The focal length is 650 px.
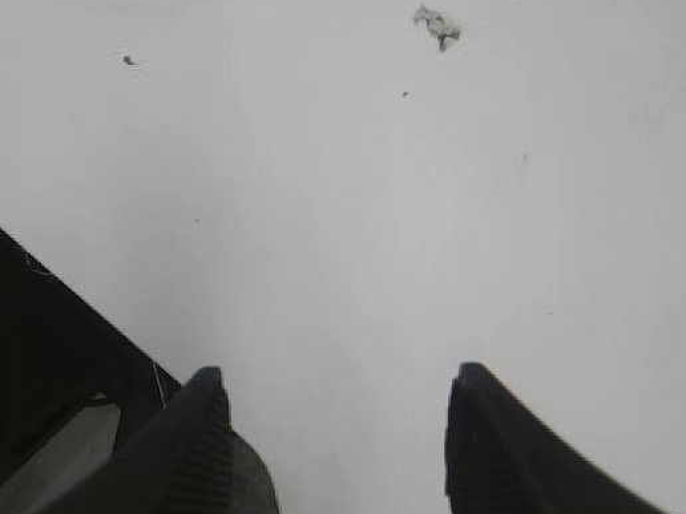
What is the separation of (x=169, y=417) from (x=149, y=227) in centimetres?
20.5

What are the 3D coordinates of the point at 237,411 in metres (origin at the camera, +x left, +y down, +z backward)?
(0.049, 0.071, -0.303)

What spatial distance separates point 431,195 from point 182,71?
0.127 m

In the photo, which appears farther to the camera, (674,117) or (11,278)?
(11,278)

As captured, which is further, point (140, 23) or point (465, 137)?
point (465, 137)

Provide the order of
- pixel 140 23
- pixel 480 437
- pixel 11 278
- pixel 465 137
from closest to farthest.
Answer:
pixel 480 437 → pixel 140 23 → pixel 465 137 → pixel 11 278

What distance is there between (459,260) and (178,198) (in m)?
0.136

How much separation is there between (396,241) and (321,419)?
0.302ft

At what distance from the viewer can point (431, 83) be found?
30.9cm

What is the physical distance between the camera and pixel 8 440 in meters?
0.608

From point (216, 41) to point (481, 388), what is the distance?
23.1 centimetres

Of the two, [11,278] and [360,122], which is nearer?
[360,122]

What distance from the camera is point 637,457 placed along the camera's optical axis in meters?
0.346

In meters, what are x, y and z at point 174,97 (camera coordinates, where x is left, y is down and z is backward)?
(0.074, -0.070, -0.287)

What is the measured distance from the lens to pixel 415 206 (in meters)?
0.312

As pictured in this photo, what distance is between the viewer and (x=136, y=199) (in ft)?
0.941

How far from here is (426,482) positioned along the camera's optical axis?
0.323 m

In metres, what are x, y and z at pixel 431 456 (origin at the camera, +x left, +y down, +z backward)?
(-0.043, 0.098, -0.323)

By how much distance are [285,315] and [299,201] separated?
54 millimetres

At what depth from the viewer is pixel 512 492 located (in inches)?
3.23

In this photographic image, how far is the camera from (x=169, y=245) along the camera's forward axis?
29.1cm

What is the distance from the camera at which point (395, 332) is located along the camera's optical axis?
0.315 meters

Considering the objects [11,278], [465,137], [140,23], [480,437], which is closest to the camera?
[480,437]
